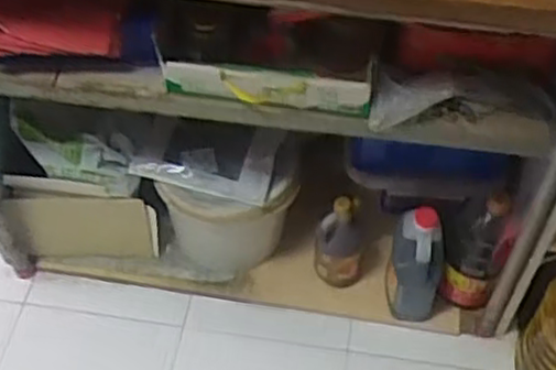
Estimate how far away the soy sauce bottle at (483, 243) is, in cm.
136.3
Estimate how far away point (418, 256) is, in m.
1.308
